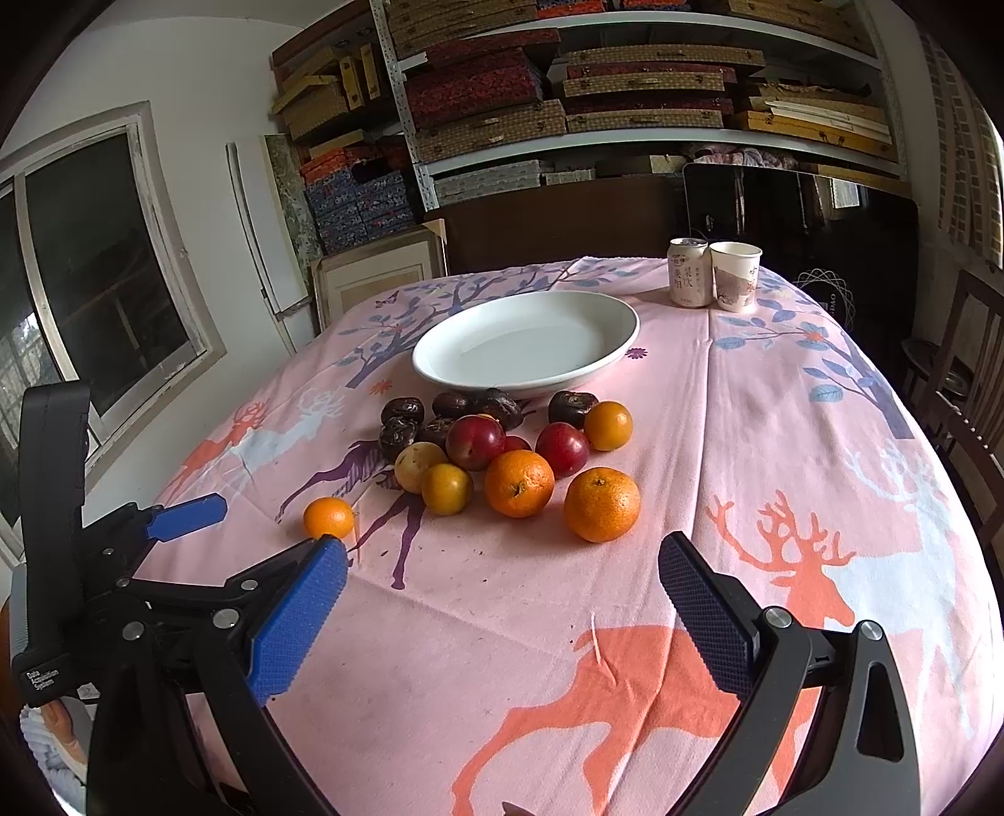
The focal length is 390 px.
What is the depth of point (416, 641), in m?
0.19
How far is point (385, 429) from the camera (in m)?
0.34
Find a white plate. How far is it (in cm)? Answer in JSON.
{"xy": [531, 344], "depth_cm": 45.0}
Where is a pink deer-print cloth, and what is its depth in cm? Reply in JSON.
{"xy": [482, 644], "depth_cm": 18.3}
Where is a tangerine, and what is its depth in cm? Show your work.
Position in the image: (521, 477)
Opposite edges: (484, 483), (554, 483)
Span in pixels = 554 - 484 = 70 px
True span ≈ 4.4 cm
Distance from the camera = focal length × true span / span in pixels = 390 × 4.4 / 70 = 24.5 cm
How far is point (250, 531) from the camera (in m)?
0.29
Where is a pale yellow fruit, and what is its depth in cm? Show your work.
Position in the image: (416, 457)
Opposite edges: (400, 484), (435, 444)
Span in pixels = √((435 - 400)² + (484 - 444)²) = 53 px
True span ≈ 4.1 cm
Distance from the camera = focal length × true span / span in pixels = 390 × 4.1 / 53 = 30.2 cm
